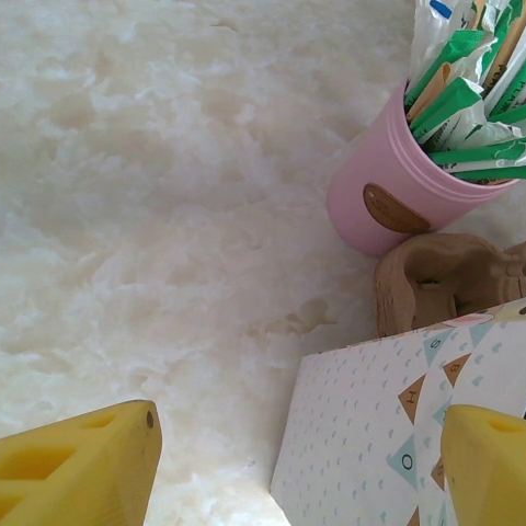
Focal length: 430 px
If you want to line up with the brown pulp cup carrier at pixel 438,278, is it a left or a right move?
Right, I think.
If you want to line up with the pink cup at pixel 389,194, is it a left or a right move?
Right, I think.
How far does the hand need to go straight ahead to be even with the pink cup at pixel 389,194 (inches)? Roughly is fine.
9 in more.
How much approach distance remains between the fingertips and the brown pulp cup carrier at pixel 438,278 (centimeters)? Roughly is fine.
About 26 cm along the axis.
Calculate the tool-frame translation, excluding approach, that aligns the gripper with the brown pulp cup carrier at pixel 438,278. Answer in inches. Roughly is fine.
The gripper should go 5 in right and 4 in down.
